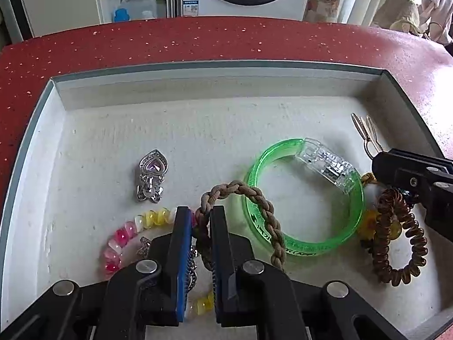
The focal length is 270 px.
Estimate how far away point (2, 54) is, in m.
0.262
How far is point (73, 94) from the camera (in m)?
0.186
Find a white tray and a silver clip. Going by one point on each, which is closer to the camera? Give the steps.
White tray: at (211, 117), depth ≈ 19.7 cm
Silver clip: at (153, 164), depth ≈ 16.2 cm
Comparison: 16.2 < 19.7
Answer: silver clip
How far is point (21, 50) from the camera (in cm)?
26.5
